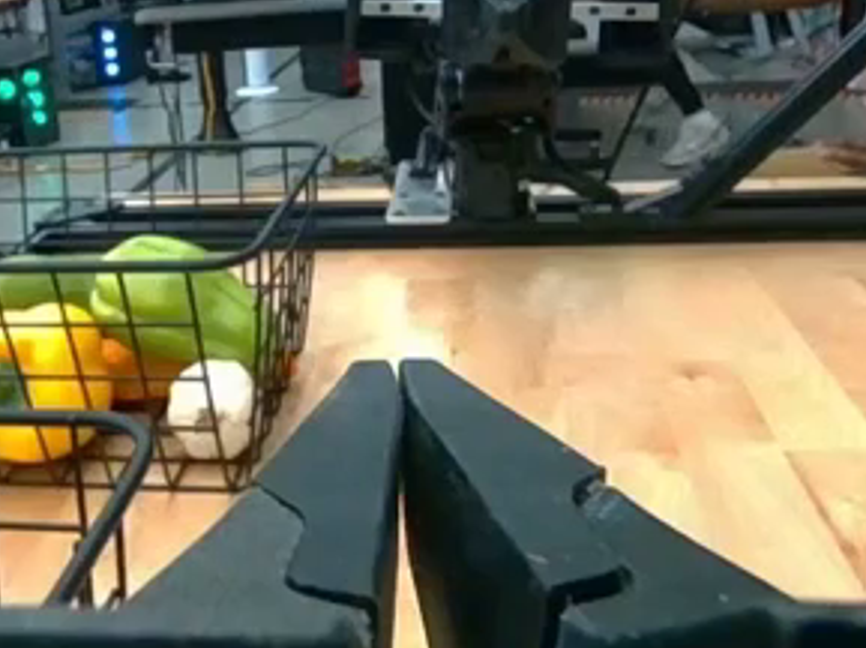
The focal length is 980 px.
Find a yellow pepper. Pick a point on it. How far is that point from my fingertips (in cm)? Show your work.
Where the fingertips would meet: at (397, 422), depth: about 11.0 cm
Yellow pepper: at (22, 364), depth: about 46.1 cm
Ahead = object depth - fingertip depth = 46.1 - 11.0 = 35.1 cm
Right of the fingertips: about -14.5 cm
Down from the fingertips: about 3.4 cm
Total distance = sqrt(ahead^2 + right^2 + down^2) = sqrt(35.1^2 + (-14.5)^2 + 3.4^2) = 38.1 cm
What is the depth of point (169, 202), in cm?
89.8
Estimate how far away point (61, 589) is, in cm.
19.4
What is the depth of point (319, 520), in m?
0.07
